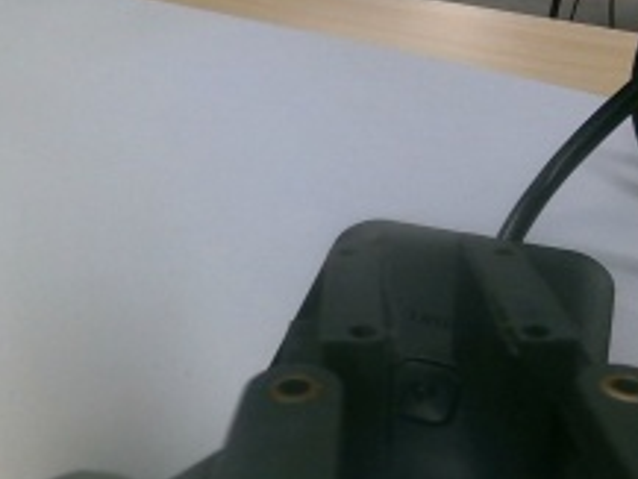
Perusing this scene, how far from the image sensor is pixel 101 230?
0.245m

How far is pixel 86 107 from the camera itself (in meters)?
0.312

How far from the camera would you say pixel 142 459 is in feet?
0.569

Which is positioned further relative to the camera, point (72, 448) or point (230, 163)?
point (230, 163)

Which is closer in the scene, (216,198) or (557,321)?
(557,321)

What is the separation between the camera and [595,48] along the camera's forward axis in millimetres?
321

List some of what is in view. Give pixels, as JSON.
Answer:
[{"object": "adapter", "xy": [463, 339]}]

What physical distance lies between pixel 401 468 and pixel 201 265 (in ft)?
0.492

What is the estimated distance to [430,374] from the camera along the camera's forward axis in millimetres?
85

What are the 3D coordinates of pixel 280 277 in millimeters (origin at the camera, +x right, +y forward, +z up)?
(-12, 213, -13)

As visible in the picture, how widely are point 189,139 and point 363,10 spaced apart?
0.166 metres

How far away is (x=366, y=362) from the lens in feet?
0.246

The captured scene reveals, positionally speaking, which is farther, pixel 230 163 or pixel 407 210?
pixel 230 163

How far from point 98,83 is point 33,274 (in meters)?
0.131

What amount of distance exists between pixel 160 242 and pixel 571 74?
0.209 m

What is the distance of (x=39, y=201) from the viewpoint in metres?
0.263

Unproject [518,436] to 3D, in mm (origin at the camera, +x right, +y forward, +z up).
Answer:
(24, 74, -23)

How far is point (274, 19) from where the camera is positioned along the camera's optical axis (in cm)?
39.3
